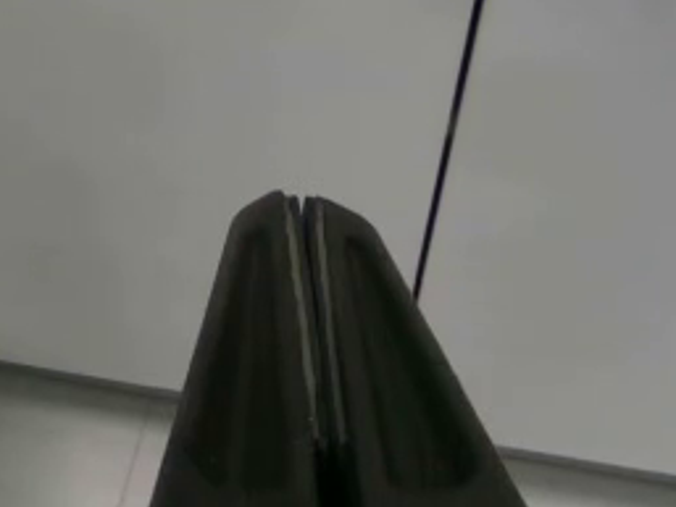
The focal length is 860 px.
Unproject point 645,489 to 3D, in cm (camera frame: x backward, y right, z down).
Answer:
(-74.2, 25.1, 19.5)

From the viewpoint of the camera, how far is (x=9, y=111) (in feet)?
1.58

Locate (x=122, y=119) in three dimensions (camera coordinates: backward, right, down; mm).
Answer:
(-476, -122, -77)

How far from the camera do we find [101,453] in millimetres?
761

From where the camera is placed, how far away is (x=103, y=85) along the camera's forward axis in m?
0.46

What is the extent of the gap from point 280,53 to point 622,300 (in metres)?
0.26

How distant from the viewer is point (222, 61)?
43.5cm

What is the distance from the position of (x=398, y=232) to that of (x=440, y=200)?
36mm

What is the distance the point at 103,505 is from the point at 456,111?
491mm

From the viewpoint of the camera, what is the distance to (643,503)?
73.4cm

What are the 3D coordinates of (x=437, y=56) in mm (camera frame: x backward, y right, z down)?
(-417, 47, -95)

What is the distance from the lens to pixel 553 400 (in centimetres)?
62.0

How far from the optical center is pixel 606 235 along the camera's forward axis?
491 mm

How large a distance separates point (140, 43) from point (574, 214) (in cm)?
24.9

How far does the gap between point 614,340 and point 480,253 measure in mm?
112

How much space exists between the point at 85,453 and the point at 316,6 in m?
0.51

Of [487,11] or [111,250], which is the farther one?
[111,250]

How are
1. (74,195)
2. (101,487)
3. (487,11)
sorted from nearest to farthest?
(487,11) → (74,195) → (101,487)

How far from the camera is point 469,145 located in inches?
17.93

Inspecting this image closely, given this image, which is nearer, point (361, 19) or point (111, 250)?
point (361, 19)

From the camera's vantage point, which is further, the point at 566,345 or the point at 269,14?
the point at 566,345

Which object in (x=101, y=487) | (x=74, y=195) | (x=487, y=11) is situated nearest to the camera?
(x=487, y=11)

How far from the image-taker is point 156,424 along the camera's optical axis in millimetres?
780
